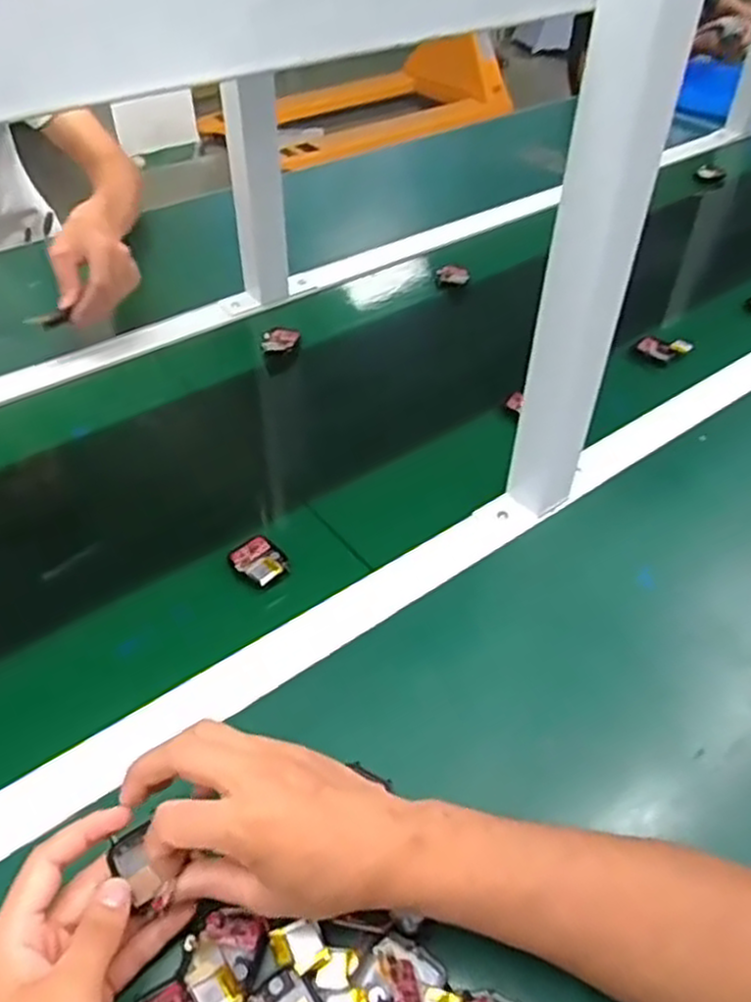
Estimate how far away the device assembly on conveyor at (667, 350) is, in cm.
82.6
